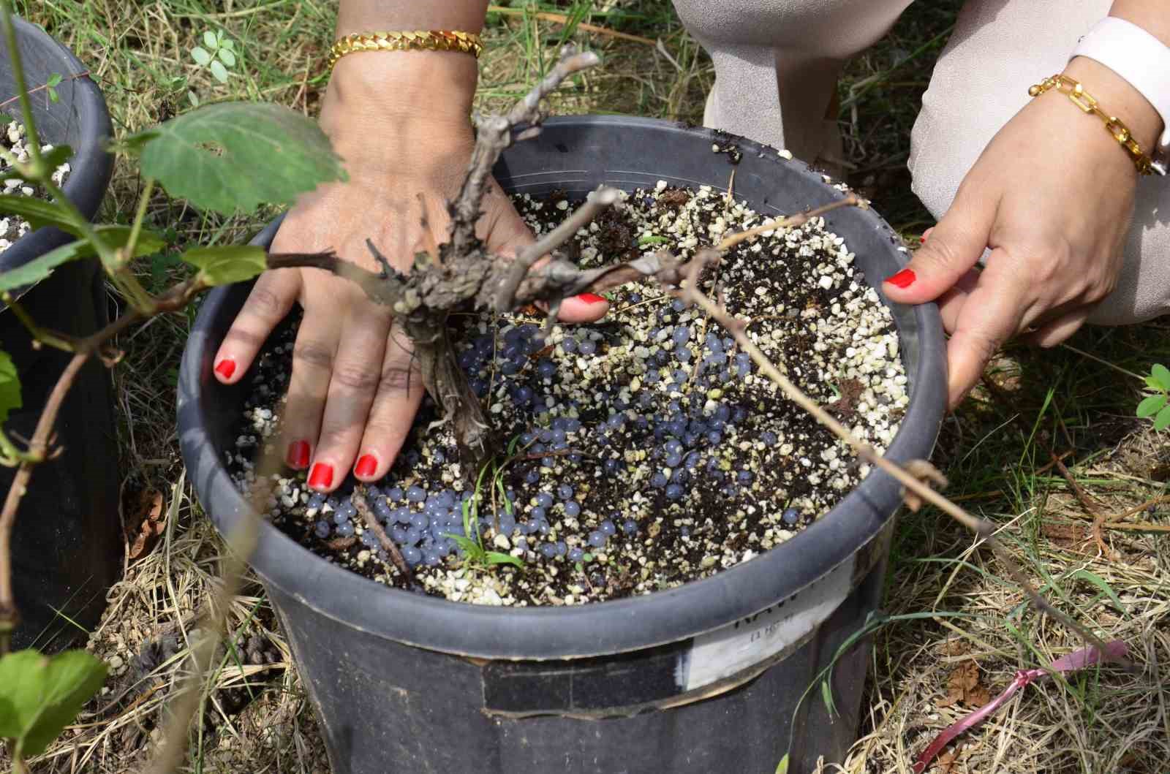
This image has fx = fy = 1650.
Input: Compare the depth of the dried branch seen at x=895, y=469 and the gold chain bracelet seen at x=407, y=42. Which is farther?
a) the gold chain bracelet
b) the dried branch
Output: a
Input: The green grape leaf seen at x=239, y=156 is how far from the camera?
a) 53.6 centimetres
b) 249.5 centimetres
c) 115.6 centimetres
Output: a
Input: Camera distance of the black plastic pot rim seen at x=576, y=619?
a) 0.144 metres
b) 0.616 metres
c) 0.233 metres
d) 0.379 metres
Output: b
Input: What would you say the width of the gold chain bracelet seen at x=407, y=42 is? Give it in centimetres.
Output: 0.9 centimetres
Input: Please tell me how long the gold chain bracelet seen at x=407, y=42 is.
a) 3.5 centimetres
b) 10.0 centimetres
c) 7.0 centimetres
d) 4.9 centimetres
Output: c
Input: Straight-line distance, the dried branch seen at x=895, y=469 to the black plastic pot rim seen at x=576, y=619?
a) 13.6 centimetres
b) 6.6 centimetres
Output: a
